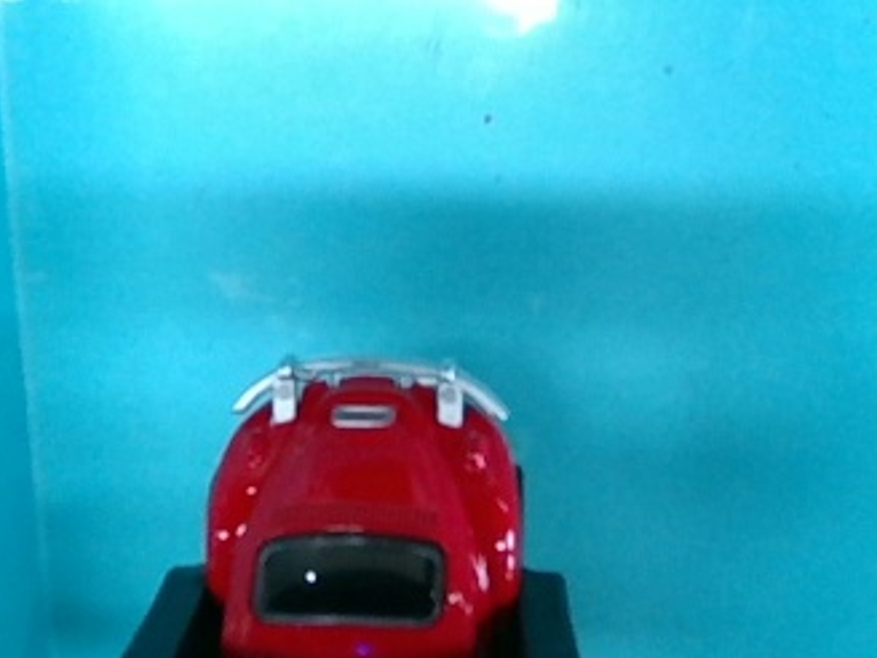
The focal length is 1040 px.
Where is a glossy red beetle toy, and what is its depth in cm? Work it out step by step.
Position in the image: (362, 603)
Edge pixels: (225, 627), (498, 627)
Apparent size = 498 - 225 = 273 px
Physical size ≈ 3.3 cm
Depth = focal length * physical size / apparent size = 1040 * 3.3 / 273 = 12.6 cm
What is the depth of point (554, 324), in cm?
23.7
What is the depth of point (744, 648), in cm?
25.0
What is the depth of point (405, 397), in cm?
14.3
